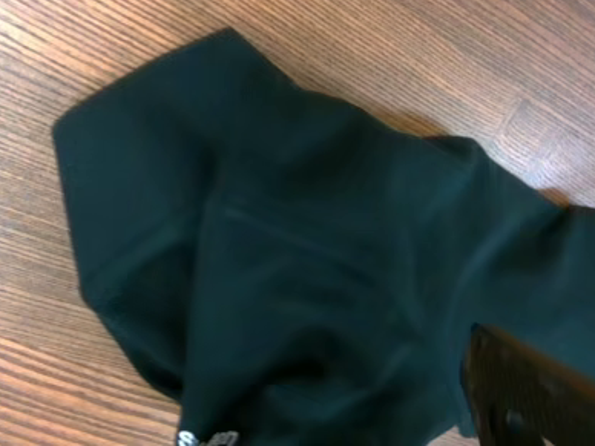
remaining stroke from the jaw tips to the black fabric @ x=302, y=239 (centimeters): 13.5
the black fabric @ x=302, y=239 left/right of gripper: right
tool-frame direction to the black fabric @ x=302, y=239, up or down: down
